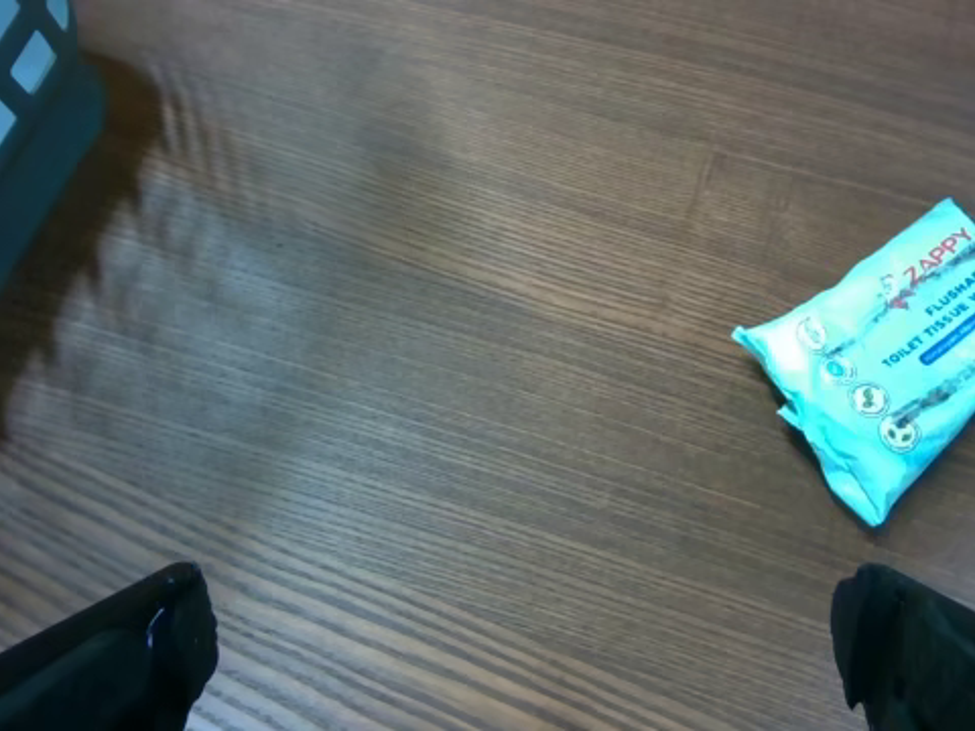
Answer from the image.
1. Sideways distance, fingertips to the wipes pack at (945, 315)? (Unit: millimetres) Use a full sentence.
In the left-right direction, the wipes pack is displaced from the claw by 153 mm to the right.
2. how far forward along the gripper's axis is the wipes pack relative to the finger tips
(Unit: millimetres) Use a full sentence.
The remaining forward travel before the fingers are even with the wipes pack is 156 mm.
